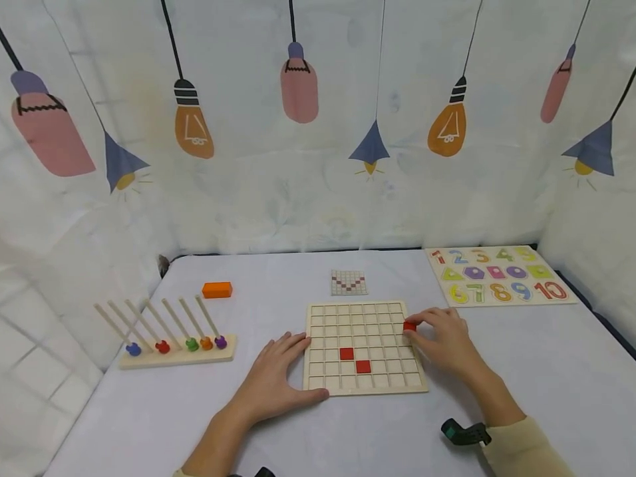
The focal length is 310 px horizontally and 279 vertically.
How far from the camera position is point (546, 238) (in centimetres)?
84.7

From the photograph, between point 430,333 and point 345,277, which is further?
point 345,277

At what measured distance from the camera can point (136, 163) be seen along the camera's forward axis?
703 mm

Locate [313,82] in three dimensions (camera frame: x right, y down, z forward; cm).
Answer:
(-0.7, -34.0, 60.9)

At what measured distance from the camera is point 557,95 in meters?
0.609

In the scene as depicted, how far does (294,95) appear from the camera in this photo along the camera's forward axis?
2.055 feet

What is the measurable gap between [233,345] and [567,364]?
65.6 centimetres

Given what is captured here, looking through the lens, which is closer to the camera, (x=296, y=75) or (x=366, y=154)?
(x=296, y=75)

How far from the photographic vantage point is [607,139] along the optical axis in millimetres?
624

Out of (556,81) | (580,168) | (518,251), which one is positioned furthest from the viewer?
(518,251)

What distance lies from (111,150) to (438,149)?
0.670m

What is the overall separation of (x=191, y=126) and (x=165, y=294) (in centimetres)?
42.5

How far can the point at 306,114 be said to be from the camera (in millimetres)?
652

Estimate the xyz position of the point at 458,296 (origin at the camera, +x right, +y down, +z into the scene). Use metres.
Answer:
(0.334, 0.152, 0.711)

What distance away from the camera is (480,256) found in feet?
2.724

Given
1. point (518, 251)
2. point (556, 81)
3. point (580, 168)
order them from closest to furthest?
point (556, 81), point (580, 168), point (518, 251)

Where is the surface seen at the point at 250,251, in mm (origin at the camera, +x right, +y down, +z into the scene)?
(-188, 40, 883)

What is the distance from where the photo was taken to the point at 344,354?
0.603 metres

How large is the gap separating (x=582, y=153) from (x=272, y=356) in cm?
85.3

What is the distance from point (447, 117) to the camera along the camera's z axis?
624 millimetres

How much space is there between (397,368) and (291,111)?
607 millimetres

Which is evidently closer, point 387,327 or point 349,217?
point 387,327

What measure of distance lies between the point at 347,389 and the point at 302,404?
87 millimetres
